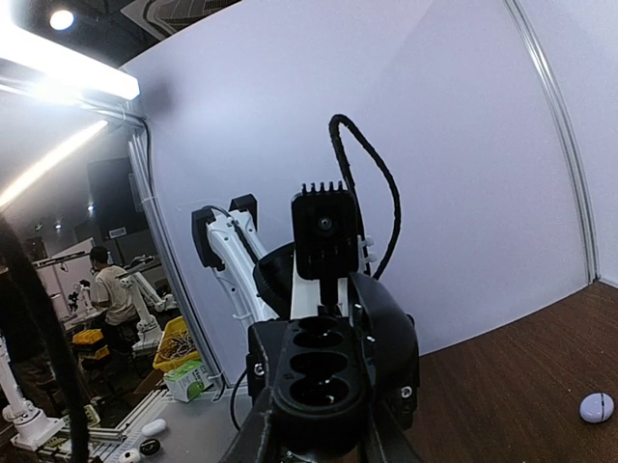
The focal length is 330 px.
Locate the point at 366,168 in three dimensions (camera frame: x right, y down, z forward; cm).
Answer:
(11.1, -12.9, 67.8)

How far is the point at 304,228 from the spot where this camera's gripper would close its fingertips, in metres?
0.104

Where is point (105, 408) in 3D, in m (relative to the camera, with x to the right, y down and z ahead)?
(-2.030, 1.750, 2.419)

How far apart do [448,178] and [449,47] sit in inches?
12.25

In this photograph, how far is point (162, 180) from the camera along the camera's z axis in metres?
0.731

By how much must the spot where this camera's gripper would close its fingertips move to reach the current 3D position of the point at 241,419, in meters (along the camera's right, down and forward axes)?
(-0.155, 0.351, 0.517)

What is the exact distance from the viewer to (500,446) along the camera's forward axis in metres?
0.328

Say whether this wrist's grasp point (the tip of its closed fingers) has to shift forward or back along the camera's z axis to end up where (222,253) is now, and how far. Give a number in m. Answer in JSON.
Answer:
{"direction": "forward", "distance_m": 0.326}

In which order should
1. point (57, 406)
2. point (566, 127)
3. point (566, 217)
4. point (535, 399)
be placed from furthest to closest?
1. point (57, 406)
2. point (566, 217)
3. point (566, 127)
4. point (535, 399)

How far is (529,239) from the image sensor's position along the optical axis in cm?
65.9

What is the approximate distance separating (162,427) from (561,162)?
3.740 feet

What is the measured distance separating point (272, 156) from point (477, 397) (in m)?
0.620

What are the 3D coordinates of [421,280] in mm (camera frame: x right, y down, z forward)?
(239, 113, 696)

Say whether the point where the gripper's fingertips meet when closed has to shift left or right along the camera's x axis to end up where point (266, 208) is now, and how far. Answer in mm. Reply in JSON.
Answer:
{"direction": "left", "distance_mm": 106}

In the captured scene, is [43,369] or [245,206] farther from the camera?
[43,369]

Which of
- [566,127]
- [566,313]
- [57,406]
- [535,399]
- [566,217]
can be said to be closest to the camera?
[535,399]

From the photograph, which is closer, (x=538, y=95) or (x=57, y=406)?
(x=538, y=95)

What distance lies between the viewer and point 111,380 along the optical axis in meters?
2.651

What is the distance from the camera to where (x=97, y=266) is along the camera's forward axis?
309.3 cm

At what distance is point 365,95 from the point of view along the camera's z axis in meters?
0.664

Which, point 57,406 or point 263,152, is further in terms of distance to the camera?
point 57,406

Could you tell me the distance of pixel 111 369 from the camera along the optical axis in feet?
8.892

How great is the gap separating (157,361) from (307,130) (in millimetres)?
858

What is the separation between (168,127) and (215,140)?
0.445 ft

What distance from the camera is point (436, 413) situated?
0.454m

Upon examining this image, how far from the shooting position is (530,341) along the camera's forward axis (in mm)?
521

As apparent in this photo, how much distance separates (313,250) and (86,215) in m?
4.124
